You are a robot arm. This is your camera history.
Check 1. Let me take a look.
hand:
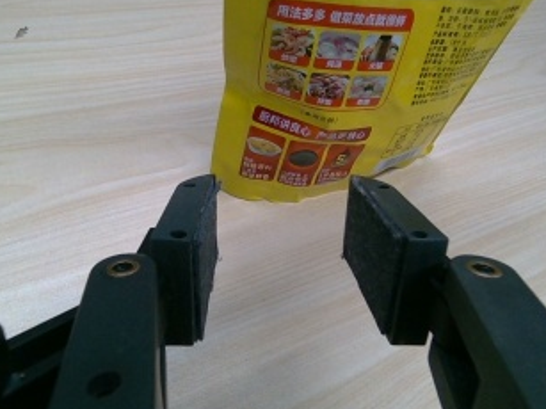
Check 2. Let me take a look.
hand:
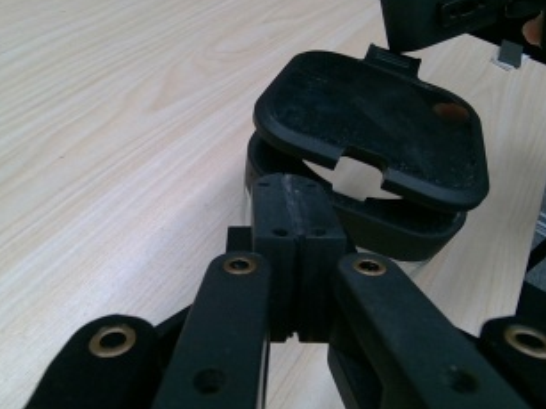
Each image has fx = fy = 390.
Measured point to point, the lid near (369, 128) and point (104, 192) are 0.145 m apart.
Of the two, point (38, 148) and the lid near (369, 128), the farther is point (38, 148).
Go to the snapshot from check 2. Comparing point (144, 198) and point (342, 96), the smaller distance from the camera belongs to point (342, 96).
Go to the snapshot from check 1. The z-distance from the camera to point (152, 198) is 0.179 m.
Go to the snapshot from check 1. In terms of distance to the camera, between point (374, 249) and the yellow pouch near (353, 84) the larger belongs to the yellow pouch near (353, 84).
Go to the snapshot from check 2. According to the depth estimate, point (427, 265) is 0.211 m from the camera.
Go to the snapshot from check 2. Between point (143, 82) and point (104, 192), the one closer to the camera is point (104, 192).
